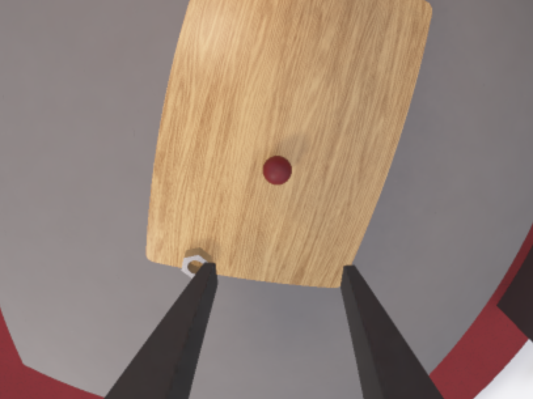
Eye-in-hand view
What's the horizontal offset of the ball from the tool tip in this view? -> Left 0.2 inches.
Is the nut positioned to the left or right of the gripper in this frame? -> Left.
How much farther forward along the tool axis is the ball than the fingertips? -> 8.5 inches.
Please say distance from gripper finger tip until the spot at [128, 254]. -> 13.8 inches.
How far is the spot at [388, 139] displaced sideways from the gripper fingers? -> Right 5.8 inches.
